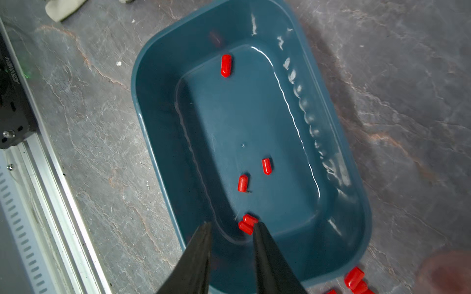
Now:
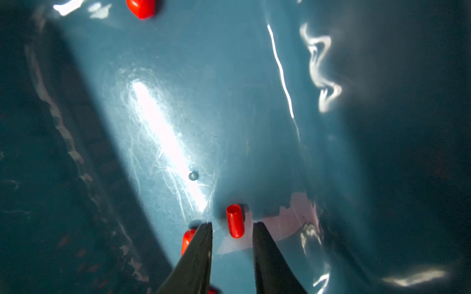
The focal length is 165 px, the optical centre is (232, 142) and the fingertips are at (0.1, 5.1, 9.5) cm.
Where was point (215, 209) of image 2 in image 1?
[255, 162]
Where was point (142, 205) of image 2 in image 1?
[215, 164]
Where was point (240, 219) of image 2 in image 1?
[269, 165]
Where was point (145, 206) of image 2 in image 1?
[217, 164]
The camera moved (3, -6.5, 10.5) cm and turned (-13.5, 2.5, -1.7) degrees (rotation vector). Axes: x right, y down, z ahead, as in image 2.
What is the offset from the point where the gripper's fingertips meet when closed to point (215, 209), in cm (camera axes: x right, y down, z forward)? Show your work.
In image 1: (255, 162)
Lens distortion: small
Corrected for the turn = (255, 162) rotated by (13.5, -2.5, 1.7) degrees = (248, 124)
Disparity in y = 124 − 209 = -85 px
Pixels from centre = 124 − 142 = -18 px
Depth = (focal length × move down − pixels from centre × move ahead) / disparity = (165 × (-6.5) − (-18) × 10.5) / (-85) = (-1072.5 − (-189)) / (-85) = -883.5 / (-85) = 10.4 cm
Right of the camera ≈ -1.1 cm
Down from the camera ≈ 4.0 cm
From the fingertips = (right, down, depth) − fingertips = (-1.1, 4.0, 10.4) − (0.1, 5.1, 9.5) = (-1.2, -1.1, 0.9) cm
Would the fingertips close on that exact spot? maybe
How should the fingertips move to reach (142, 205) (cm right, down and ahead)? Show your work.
In image 1: (215, 164)
Lens distortion: small
Corrected for the turn = (215, 164) rotated by (13.5, -2.5, 1.7) degrees = (208, 124)
Disparity in y = 124 − 205 = -81 px
Pixels from centre = 124 − 142 = -18 px
Depth = (focal length × move down − pixels from centre × move ahead) / disparity = (165 × (-6.5) − (-18) × 10.5) / (-81) = (-1072.5 − (-189)) / (-81) = -883.5 / (-81) = 10.9 cm
Right of the camera ≈ -5.9 cm
Down from the camera ≈ 3.9 cm
From the fingertips = (right, down, depth) − fingertips = (-5.9, 3.9, 10.9) − (0.1, 5.1, 9.5) = (-6.0, -1.2, 1.4) cm
Would the fingertips close on that exact spot? no
